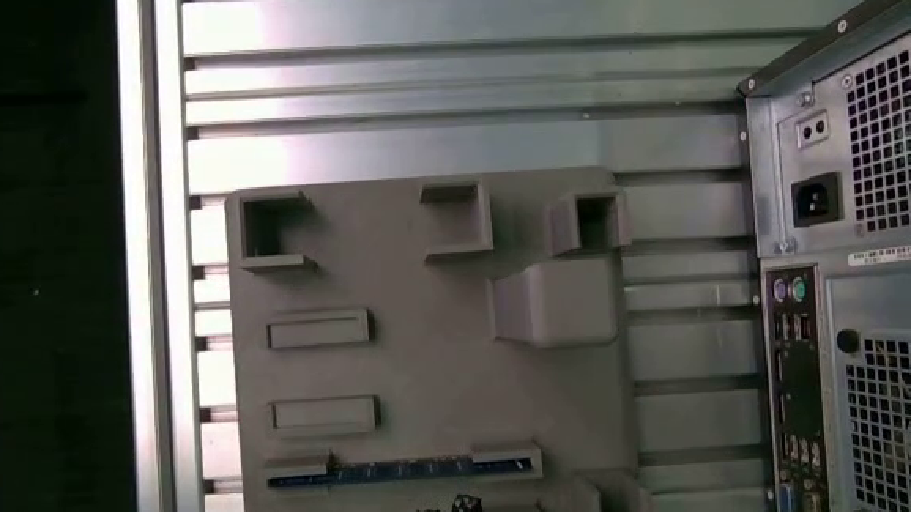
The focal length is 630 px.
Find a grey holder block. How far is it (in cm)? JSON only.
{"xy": [555, 304], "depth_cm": 20.7}
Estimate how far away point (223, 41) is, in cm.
35.5
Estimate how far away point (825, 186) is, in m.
0.307
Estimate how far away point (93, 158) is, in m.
1.172
